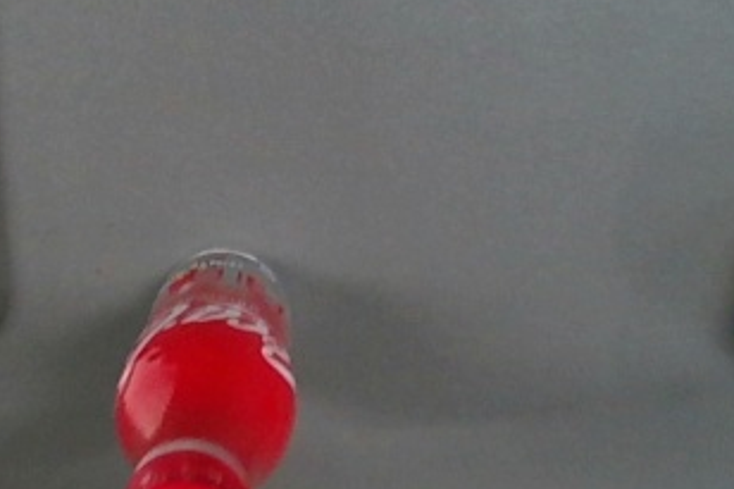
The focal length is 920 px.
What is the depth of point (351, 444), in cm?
37.8
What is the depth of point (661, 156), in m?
0.353
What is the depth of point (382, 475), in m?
0.381
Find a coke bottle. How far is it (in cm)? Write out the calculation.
Position in the image: (206, 387)
Endpoints: (117, 423), (291, 423)
Size in the image = 291 - 117 = 174 px
True size: about 4.7 cm
Distance = focal length * true size / size in the image = 920 * 4.7 / 174 = 24.9 cm
